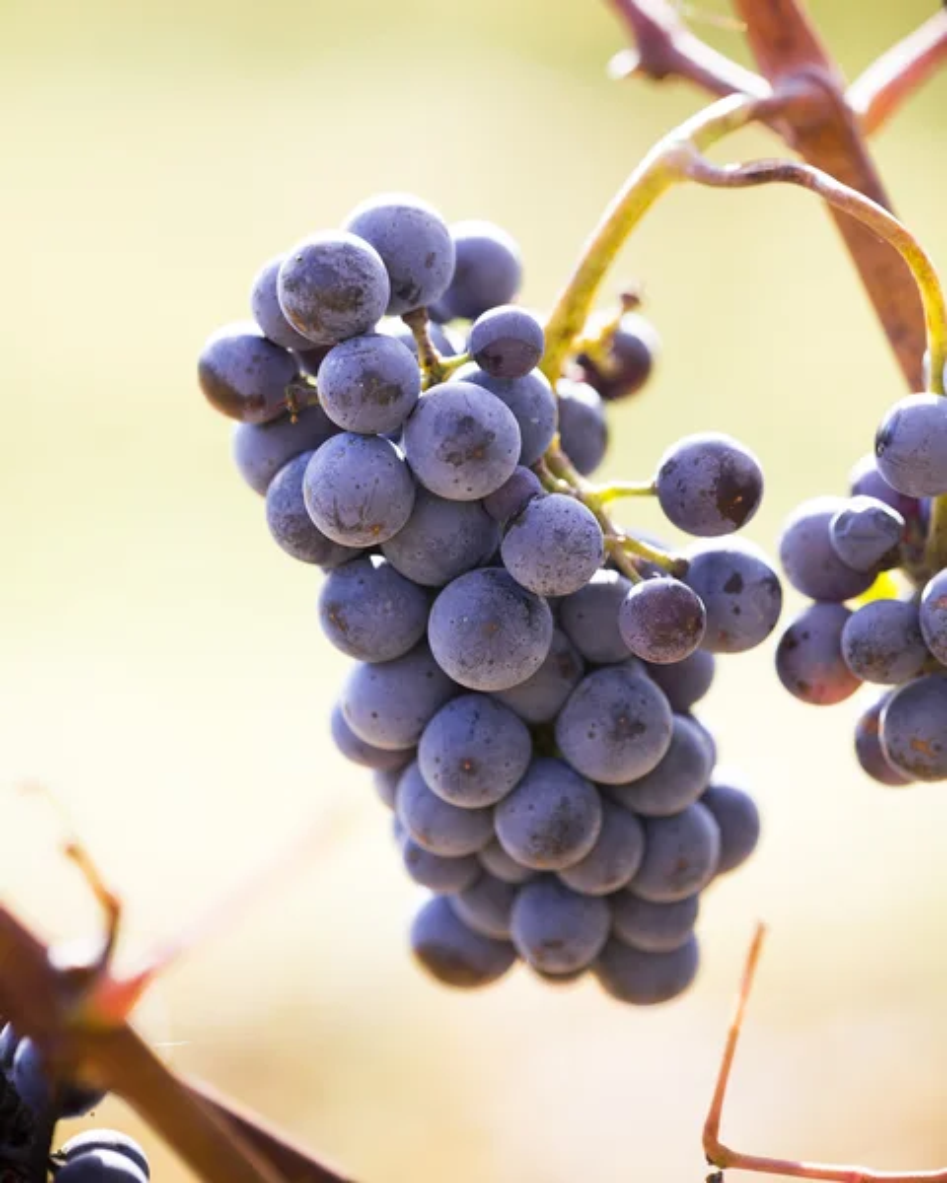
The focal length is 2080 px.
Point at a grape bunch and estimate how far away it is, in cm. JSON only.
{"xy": [502, 598], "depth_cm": 23.6}
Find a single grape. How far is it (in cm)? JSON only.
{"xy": [490, 629], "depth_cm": 23.5}
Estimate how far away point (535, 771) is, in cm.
25.6
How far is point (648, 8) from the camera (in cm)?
30.0
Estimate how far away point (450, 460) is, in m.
0.23
